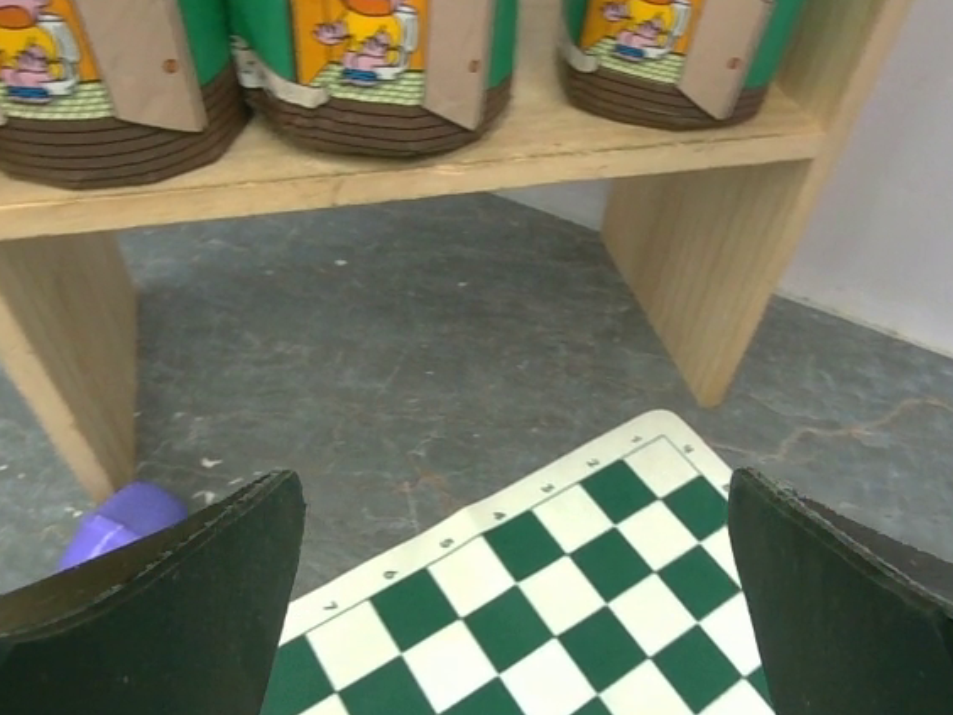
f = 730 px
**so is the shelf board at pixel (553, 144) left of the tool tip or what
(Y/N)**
N

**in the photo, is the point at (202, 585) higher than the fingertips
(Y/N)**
N

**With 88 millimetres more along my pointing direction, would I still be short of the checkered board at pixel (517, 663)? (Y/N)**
N

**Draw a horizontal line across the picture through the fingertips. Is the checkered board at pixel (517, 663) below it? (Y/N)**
Y

